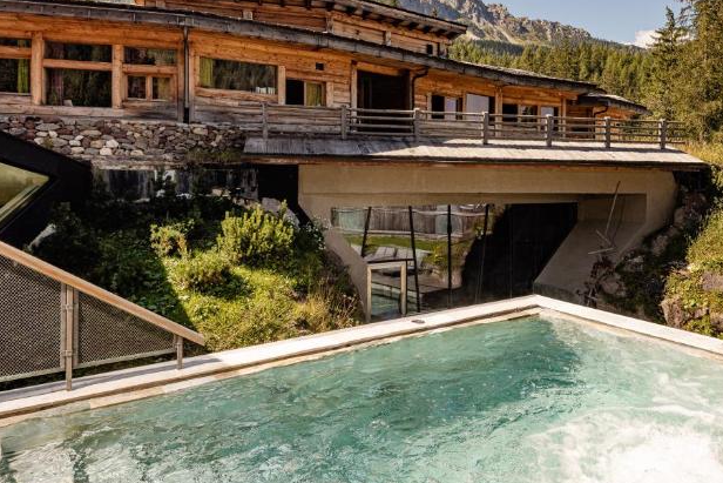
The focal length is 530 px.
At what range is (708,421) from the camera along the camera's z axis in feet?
20.0

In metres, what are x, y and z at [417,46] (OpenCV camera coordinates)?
(2.75, -9.55, 25.08)

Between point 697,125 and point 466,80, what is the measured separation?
77.1 ft

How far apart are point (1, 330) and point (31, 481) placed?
5.59 ft

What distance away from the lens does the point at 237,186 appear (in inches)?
556

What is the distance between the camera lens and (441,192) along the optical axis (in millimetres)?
15589

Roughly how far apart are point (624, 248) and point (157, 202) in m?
15.0

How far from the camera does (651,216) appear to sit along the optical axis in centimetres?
1839

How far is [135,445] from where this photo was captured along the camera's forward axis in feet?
19.2

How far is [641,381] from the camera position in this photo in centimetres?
723

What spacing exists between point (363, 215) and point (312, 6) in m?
24.4

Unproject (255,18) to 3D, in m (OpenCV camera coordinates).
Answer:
(-4.22, -9.03, 21.33)

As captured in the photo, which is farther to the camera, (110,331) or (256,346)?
(256,346)

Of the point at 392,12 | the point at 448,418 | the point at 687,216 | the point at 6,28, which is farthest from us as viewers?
the point at 392,12

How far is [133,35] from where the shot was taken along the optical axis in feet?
51.1

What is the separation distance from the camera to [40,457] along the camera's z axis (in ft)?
18.5

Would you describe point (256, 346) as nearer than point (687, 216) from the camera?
Yes

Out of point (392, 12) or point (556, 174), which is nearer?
point (556, 174)

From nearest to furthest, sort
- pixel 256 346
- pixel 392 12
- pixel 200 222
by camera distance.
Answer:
pixel 256 346, pixel 200 222, pixel 392 12

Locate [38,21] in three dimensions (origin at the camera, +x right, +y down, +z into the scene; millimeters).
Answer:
(-8670, -6026, 15108)

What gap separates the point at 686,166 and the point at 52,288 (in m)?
18.7

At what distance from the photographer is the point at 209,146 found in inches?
610

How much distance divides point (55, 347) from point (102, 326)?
469 mm
